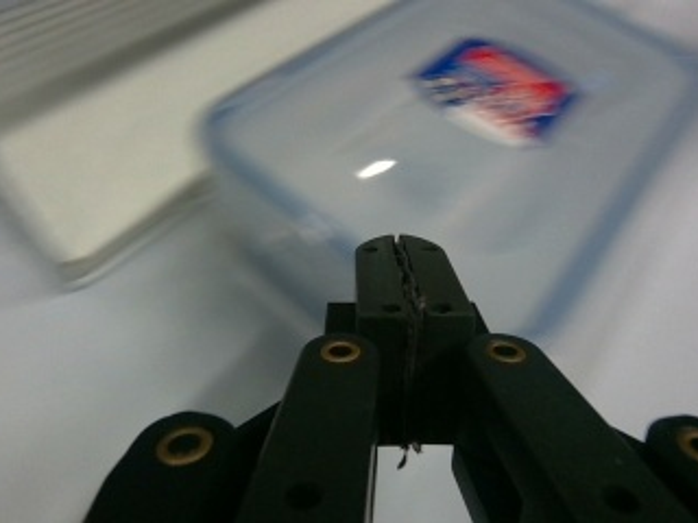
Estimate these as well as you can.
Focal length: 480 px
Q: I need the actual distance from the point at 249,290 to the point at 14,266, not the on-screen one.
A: 9.2cm
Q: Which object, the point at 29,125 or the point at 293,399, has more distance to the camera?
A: the point at 29,125
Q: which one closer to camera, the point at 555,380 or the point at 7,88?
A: the point at 555,380
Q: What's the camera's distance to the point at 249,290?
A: 19.4cm
